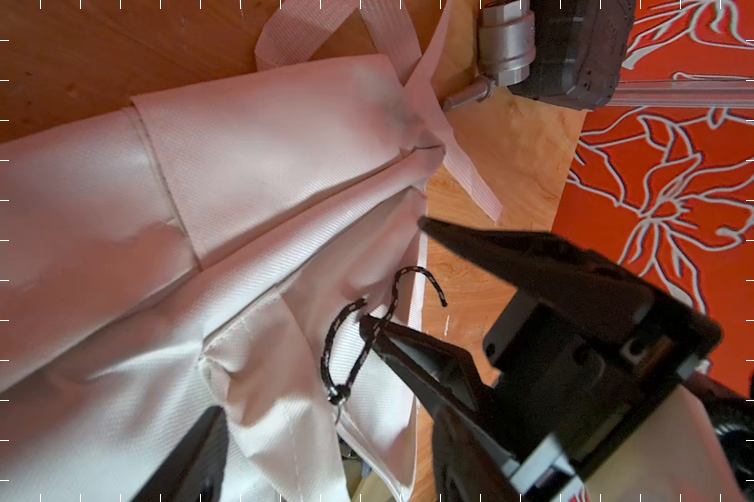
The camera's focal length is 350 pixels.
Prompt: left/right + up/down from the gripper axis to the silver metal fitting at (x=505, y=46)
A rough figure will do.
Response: 6 inches right / 3 inches up

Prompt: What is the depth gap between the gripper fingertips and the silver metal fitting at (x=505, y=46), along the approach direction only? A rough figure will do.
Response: 11 inches

